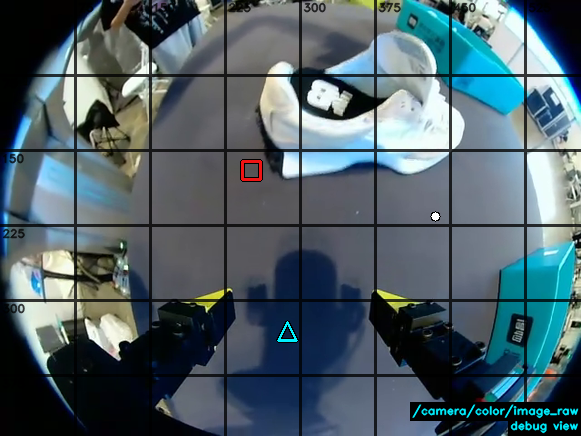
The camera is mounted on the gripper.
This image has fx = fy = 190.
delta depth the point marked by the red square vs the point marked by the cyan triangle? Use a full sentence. The distance from the camera to the point marked by the red square exceeds that to the point marked by the cyan triangle by 3.1 cm.
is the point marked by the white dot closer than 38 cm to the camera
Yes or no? Yes
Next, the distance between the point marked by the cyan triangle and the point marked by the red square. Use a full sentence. The point marked by the cyan triangle and the point marked by the red square sit about 20.2 cm from each other.
